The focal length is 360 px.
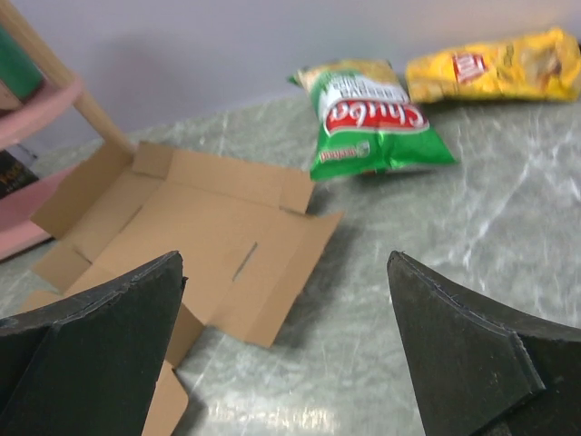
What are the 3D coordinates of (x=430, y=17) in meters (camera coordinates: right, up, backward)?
(0.206, 0.306, -0.546)

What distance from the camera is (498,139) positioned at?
461 mm

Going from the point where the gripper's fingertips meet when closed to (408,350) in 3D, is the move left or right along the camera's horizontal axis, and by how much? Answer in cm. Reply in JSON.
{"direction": "right", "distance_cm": 4.4}

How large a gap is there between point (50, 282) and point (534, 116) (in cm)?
72.1

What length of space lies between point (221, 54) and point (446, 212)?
0.49m

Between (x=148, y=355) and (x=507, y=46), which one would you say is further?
(x=507, y=46)

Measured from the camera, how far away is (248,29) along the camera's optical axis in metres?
0.61

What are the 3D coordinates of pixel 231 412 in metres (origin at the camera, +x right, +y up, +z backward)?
(-0.066, -0.196, -0.352)

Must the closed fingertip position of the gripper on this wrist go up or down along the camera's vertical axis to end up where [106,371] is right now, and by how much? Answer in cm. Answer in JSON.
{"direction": "down", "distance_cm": 2.1}

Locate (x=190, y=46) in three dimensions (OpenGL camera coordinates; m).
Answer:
(-0.196, 0.308, -0.647)

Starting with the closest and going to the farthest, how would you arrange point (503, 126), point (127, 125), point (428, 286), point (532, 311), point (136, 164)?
1. point (428, 286)
2. point (532, 311)
3. point (503, 126)
4. point (136, 164)
5. point (127, 125)

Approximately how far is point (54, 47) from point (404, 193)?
2.329 feet

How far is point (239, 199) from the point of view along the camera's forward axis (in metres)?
0.55

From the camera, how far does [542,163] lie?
0.42 meters

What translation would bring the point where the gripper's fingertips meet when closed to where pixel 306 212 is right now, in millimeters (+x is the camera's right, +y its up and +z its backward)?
(17, 24, -337)

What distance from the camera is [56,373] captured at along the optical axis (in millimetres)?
72

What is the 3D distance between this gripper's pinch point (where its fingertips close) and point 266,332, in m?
0.23

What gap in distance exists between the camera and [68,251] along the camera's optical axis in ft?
1.80

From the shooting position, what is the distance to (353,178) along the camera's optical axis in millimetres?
497

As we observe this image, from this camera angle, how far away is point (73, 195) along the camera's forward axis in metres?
0.57

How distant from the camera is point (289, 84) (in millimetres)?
679

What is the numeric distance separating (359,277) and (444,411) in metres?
0.31

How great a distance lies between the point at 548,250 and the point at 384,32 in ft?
1.36

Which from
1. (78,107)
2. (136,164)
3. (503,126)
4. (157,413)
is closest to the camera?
(157,413)

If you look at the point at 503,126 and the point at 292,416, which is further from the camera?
the point at 503,126

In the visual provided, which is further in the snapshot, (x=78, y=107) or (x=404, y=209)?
(x=78, y=107)

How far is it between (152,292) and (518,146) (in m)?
0.47
